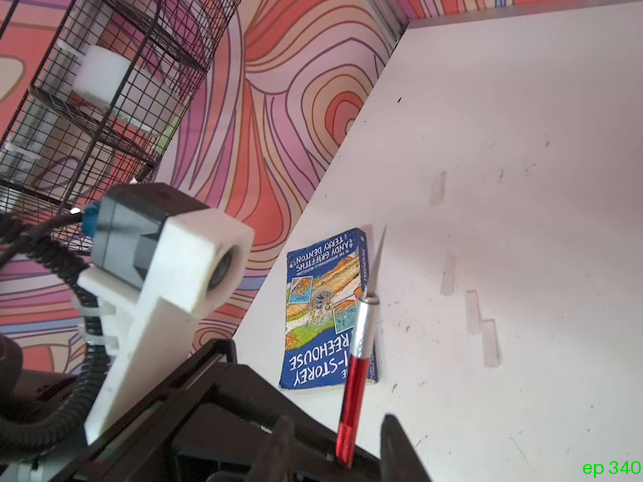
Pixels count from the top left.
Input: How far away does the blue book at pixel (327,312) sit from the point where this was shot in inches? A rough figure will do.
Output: Maybe 17 in.
